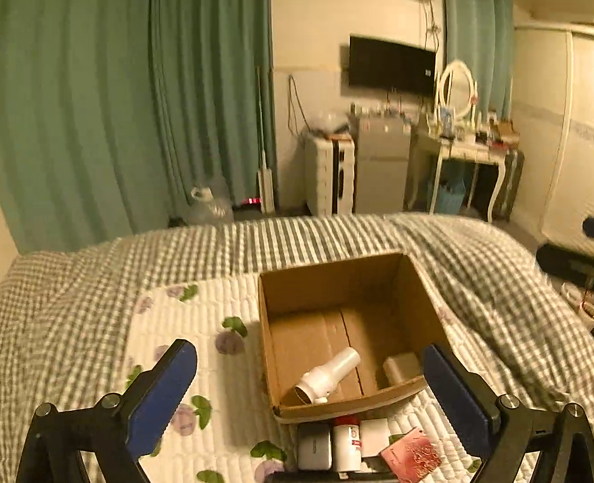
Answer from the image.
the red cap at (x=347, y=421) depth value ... 0.28 m
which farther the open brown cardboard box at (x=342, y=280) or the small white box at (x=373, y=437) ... The open brown cardboard box
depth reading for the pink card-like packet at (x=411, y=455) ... 0.24 m
